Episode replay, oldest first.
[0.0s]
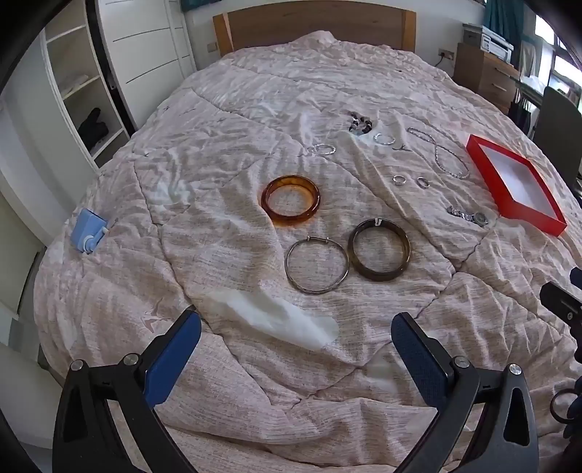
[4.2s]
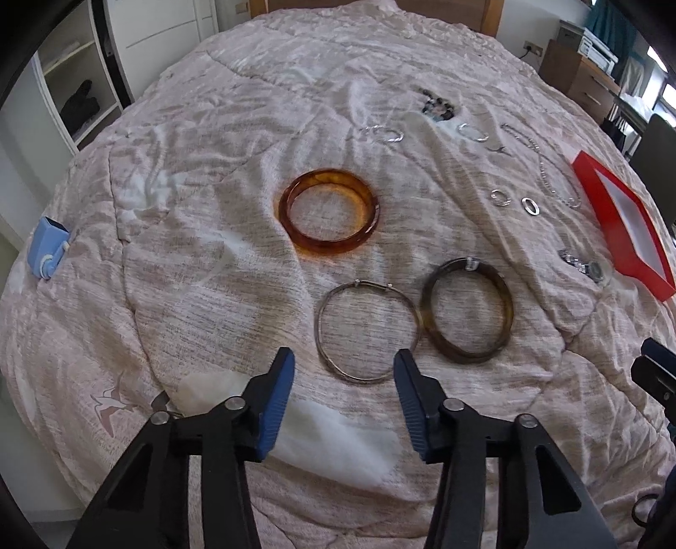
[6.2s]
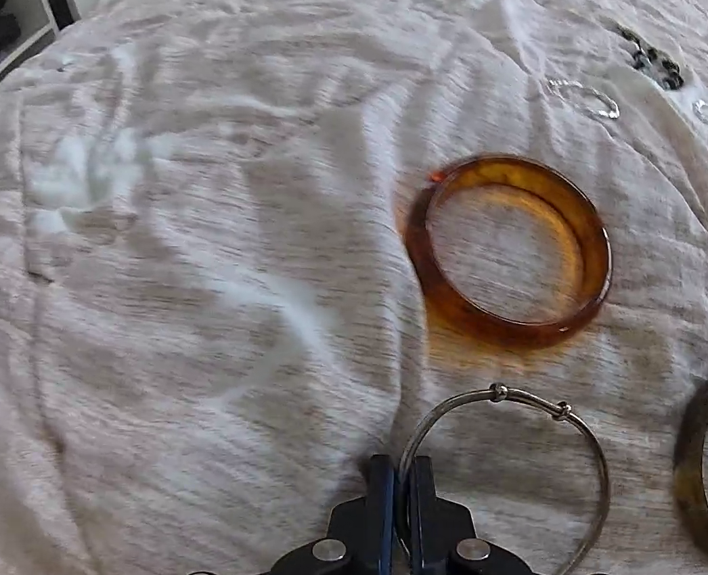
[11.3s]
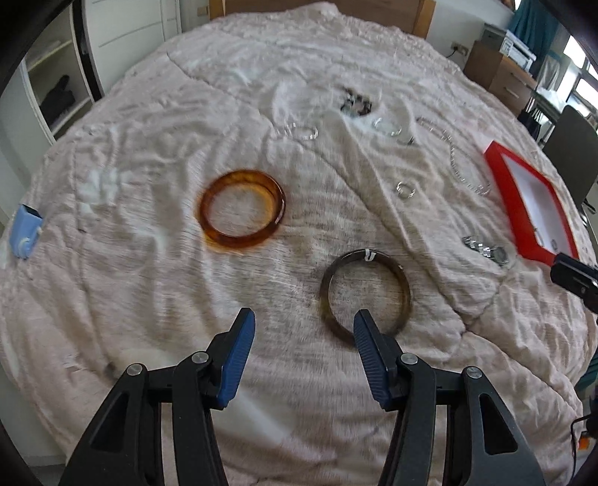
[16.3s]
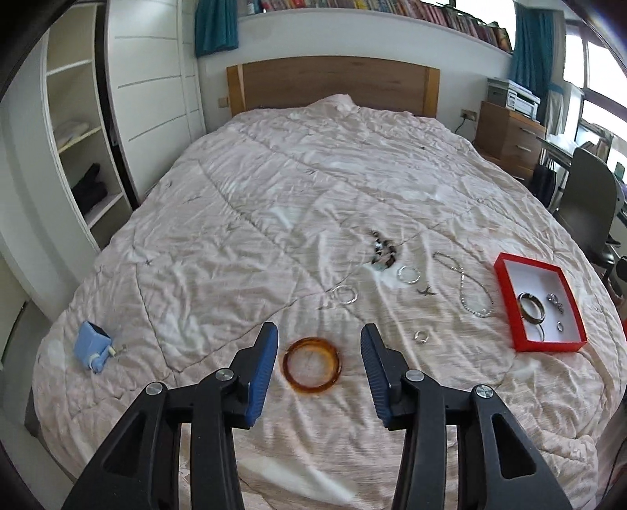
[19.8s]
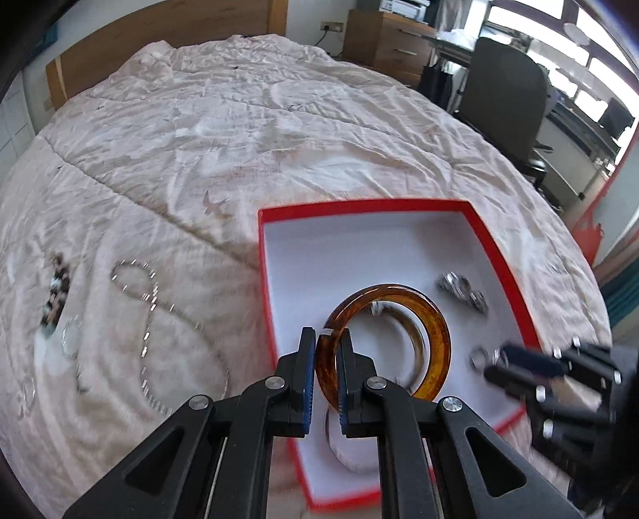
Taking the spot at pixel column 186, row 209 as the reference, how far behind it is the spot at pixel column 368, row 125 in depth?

14 centimeters.

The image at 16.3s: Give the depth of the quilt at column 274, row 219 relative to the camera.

I'd estimate 52 centimeters.

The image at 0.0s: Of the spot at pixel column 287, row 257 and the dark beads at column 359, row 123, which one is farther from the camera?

I'd go with the dark beads at column 359, row 123.

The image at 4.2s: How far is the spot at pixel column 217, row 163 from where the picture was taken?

I'd say 21 centimeters.

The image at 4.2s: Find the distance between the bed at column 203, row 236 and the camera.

I'd say 18 centimeters.

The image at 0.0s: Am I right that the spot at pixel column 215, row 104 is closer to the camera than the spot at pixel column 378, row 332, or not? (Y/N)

N.

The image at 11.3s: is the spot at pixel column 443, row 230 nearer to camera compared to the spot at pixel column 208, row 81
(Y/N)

Y.

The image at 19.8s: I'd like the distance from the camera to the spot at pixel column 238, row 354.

Around 15 centimeters.

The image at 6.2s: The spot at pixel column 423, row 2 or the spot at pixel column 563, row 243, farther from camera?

It's the spot at pixel column 423, row 2.

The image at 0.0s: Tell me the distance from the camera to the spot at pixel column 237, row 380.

Close to 16 centimeters.

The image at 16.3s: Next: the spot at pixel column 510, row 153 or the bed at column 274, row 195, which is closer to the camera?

The bed at column 274, row 195, by the look of it.

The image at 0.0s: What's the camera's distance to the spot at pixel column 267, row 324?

It's roughly 19 centimeters from the lens.

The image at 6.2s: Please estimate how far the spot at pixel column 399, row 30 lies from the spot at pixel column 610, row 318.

It's about 19 centimeters.

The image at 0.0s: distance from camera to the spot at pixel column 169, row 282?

Maybe 23 centimeters.

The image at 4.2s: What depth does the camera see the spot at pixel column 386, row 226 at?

The camera is 19 centimeters from the spot at pixel column 386, row 226.

